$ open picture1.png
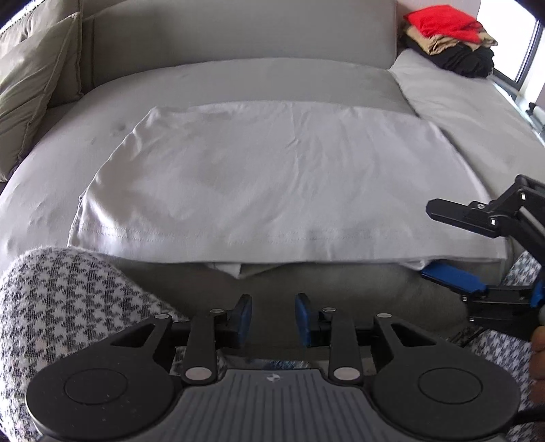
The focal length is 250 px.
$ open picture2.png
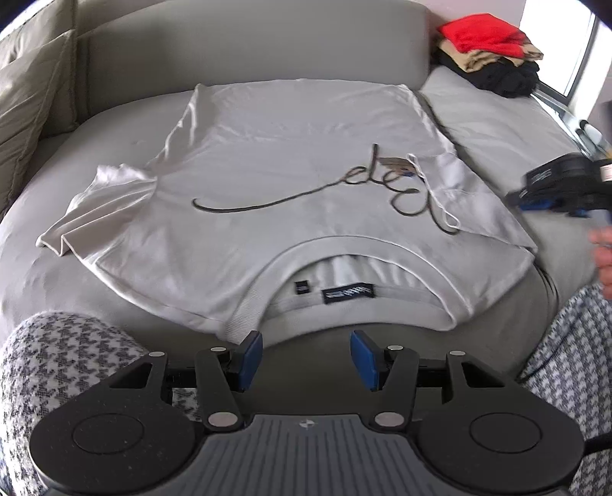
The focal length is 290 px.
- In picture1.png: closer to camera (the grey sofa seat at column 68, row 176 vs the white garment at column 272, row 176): the white garment
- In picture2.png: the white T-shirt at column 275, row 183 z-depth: 0.276 m
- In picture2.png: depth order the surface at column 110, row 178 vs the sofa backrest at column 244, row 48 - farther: the sofa backrest at column 244, row 48
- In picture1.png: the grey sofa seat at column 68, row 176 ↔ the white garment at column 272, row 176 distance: 0.330 m
